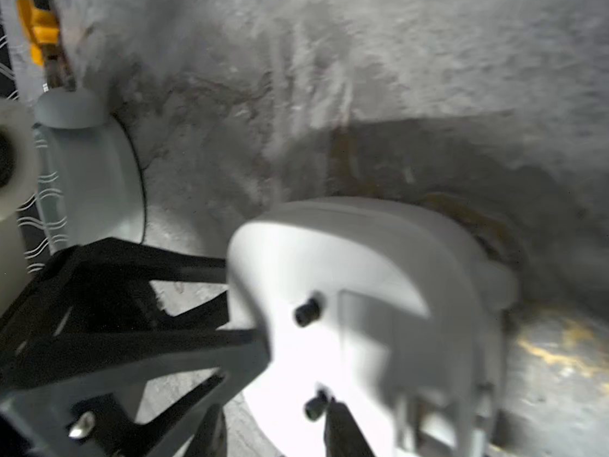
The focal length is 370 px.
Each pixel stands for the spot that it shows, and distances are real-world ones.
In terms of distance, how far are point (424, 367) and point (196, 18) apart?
186mm

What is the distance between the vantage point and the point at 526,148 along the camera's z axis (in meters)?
0.10

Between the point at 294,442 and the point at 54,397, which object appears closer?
the point at 54,397

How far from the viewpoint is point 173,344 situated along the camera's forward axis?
12.5 cm

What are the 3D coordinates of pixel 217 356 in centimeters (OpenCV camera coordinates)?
(-3.1, 4.2, 12.8)

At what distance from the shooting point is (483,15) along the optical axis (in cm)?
10.1

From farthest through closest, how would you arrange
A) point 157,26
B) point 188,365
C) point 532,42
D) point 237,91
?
point 157,26 > point 237,91 > point 188,365 > point 532,42

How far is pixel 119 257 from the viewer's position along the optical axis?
0.16 m

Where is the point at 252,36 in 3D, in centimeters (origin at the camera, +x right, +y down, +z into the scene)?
(-2.4, -8.0, 16.1)

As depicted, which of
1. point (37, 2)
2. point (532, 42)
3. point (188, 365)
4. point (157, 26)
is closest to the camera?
point (532, 42)

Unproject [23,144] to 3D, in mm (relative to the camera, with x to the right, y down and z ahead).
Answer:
(-98, -27, 120)

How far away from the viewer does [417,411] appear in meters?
0.10

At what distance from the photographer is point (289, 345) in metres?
0.13

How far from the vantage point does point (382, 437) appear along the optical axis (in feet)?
0.35

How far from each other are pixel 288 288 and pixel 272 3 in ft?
0.36

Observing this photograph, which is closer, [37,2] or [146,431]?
[146,431]

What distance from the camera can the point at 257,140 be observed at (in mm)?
173

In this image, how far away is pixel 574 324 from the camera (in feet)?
0.34

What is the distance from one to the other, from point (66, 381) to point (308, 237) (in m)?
0.09

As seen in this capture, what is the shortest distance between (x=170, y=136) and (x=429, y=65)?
17.2 centimetres

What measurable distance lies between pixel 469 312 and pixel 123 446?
128 millimetres

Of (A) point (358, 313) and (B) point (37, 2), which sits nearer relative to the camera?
(A) point (358, 313)

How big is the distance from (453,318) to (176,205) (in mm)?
200
